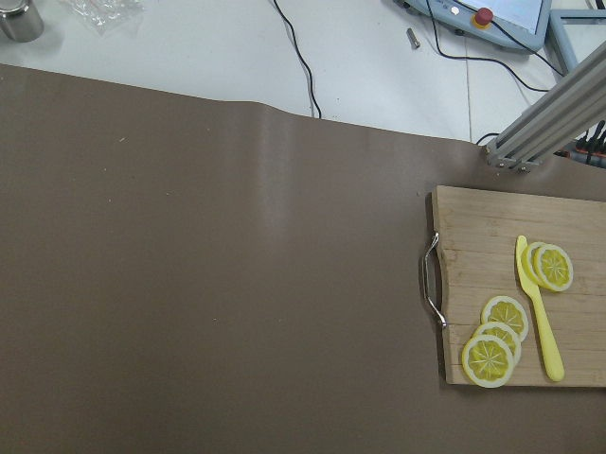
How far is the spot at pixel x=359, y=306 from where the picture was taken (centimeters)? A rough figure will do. The spot at pixel x=359, y=306 lies at roughly 51 cm from the camera.
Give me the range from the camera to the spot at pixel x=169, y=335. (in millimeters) The spot at pixel x=169, y=335 has a depth from the camera of 465 mm.
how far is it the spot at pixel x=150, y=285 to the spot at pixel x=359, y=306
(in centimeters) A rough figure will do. Taking depth into account, the spot at pixel x=150, y=285 and the spot at pixel x=359, y=306 are 24 cm apart.
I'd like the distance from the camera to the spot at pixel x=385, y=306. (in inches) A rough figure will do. Looking through the camera, the spot at pixel x=385, y=306 is about 20 in away.
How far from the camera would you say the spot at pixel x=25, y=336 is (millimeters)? Along the camera's viewing axis, the spot at pixel x=25, y=336 is 440 mm out.
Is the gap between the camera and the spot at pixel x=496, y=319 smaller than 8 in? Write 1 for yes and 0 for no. 0
